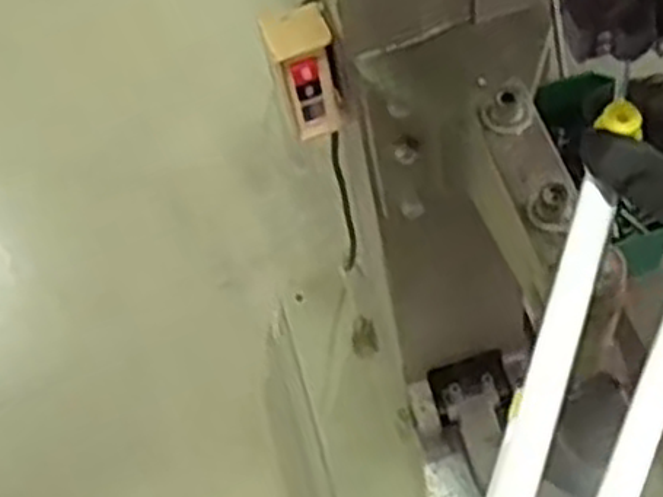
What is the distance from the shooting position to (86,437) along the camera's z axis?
1.71 metres

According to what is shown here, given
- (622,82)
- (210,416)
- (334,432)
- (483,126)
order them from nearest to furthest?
(622,82) < (483,126) < (334,432) < (210,416)

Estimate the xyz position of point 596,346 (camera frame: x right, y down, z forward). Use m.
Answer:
(0.167, 0.061, 0.605)

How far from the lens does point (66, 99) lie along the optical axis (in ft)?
6.26

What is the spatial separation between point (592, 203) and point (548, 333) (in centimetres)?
6.3

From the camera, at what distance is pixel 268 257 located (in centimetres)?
177.5

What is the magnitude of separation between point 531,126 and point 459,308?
45.7cm

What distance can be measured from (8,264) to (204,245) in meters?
0.35

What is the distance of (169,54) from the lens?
1.88 metres

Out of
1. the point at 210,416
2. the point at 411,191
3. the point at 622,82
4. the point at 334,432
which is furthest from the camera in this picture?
the point at 210,416

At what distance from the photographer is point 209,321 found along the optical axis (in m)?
1.77

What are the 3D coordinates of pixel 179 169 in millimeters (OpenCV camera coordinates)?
(-275, -143, 1798)

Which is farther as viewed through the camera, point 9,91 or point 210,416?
point 9,91

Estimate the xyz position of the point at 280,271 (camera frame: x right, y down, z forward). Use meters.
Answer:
(-0.091, 0.042, 1.772)

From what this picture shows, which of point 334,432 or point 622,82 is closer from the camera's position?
point 622,82

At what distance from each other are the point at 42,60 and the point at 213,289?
601mm

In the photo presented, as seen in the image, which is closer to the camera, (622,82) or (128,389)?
(622,82)

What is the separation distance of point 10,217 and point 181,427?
49.6cm

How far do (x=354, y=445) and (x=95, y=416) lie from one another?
54.7 cm

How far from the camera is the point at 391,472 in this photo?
4.438 feet

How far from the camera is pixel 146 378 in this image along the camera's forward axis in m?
1.75

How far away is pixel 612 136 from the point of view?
0.41 meters

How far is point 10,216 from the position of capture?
181.2cm
